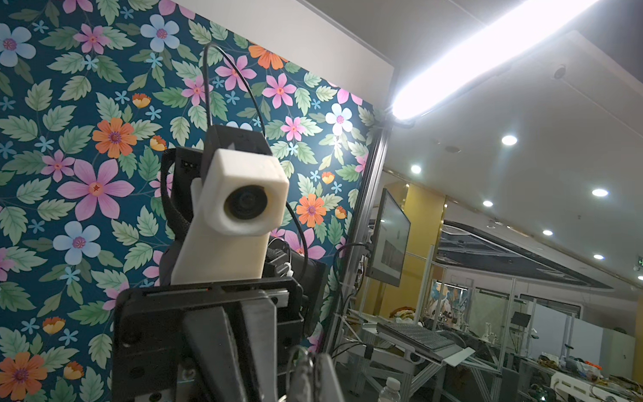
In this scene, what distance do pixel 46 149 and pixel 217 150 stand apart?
73.7 cm

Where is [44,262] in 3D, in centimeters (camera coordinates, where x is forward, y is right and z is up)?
(59.7, -58.9, -12.3)

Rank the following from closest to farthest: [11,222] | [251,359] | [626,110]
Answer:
[251,359] → [11,222] → [626,110]

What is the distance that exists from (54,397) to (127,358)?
0.721 m

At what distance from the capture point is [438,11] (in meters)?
1.651

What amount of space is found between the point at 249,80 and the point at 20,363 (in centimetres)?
77.0

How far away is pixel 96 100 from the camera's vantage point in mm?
650

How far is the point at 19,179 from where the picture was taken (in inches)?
23.34

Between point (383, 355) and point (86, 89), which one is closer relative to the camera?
point (86, 89)

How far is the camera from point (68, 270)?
0.610 meters

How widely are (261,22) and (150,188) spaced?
562 millimetres

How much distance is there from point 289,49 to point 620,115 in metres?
2.572

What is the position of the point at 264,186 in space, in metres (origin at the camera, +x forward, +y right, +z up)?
(0.129, -0.026, 0.006)

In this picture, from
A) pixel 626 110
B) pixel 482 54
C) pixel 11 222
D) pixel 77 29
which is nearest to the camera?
pixel 482 54

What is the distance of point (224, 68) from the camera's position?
74.9 centimetres

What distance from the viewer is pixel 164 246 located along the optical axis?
2.213 feet

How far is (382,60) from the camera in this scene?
3.374 feet

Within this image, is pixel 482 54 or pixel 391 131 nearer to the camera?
pixel 482 54

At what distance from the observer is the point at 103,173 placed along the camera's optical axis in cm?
64.4

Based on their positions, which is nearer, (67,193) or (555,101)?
(67,193)

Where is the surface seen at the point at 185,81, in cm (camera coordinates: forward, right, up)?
(71.6, -33.9, 27.7)

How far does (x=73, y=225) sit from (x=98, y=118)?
230 mm

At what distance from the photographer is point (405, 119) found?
777 mm
